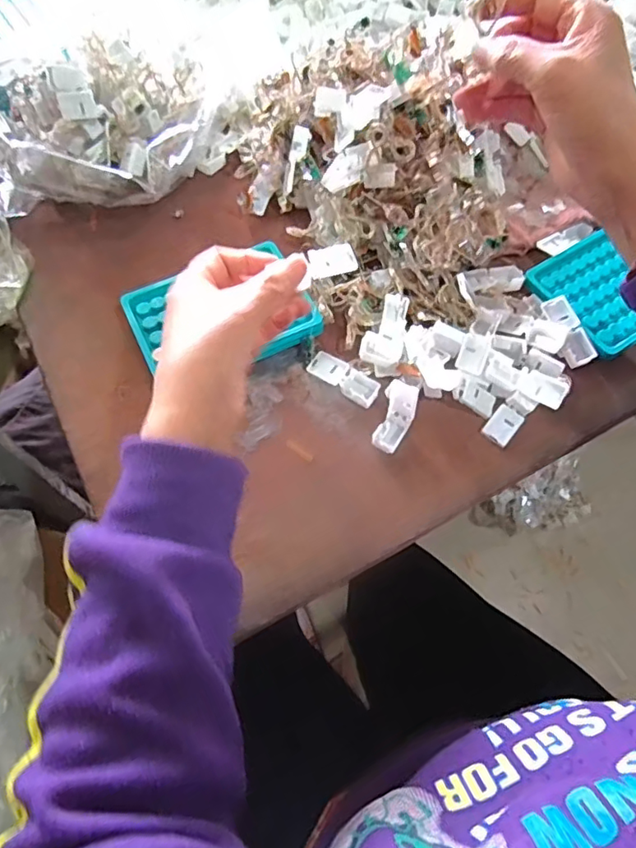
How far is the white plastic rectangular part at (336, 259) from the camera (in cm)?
34.9
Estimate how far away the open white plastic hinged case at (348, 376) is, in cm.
41.3
